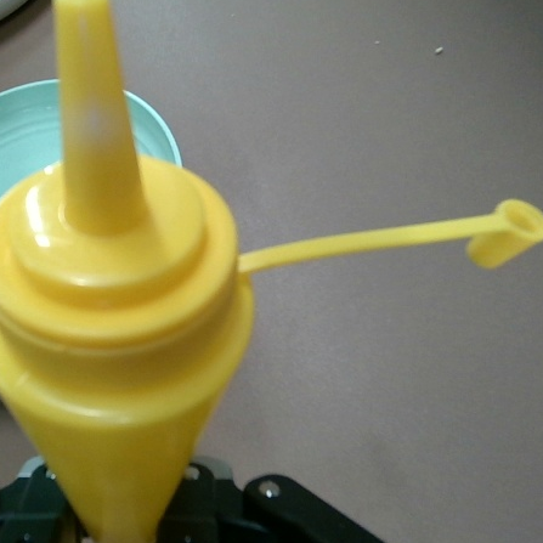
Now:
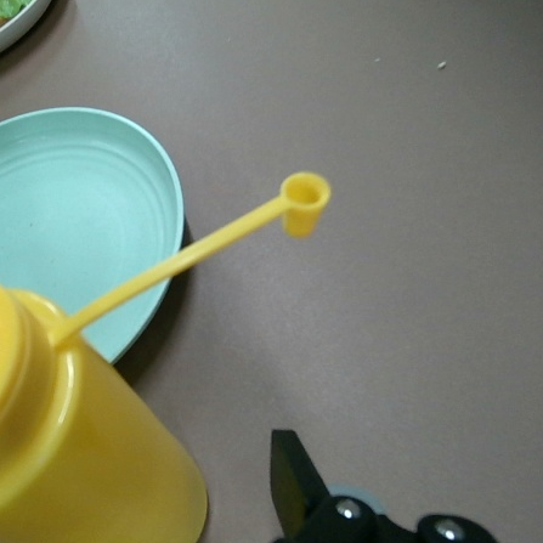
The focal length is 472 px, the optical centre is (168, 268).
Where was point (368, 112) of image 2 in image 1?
[365, 94]
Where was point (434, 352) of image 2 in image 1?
[413, 325]
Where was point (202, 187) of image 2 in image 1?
[202, 162]
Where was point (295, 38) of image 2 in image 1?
[298, 16]
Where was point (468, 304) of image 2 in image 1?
[447, 281]
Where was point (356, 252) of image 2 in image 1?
[346, 229]
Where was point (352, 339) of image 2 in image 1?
[338, 311]
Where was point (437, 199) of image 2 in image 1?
[426, 182]
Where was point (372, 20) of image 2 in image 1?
[374, 1]
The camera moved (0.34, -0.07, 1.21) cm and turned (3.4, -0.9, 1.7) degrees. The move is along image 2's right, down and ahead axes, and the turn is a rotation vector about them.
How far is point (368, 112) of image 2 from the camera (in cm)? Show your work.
Match in image 1: (365, 94)
Lens distortion: small
Corrected for the turn = (365, 94) rotated by (-3.4, 0.9, -1.7) degrees = (365, 118)
Parallax in y = 118 − 112 = 6 px, too small to triangulate
Depth ≈ 26.9 cm
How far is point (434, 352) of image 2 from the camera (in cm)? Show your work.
Match in image 1: (413, 325)
Lens distortion: small
Corrected for the turn = (413, 325) rotated by (-3.4, 0.9, -1.7) degrees = (427, 347)
Parallax in x = 427 − 434 = -7 px, too small to triangulate
Depth ≈ 19.9 cm
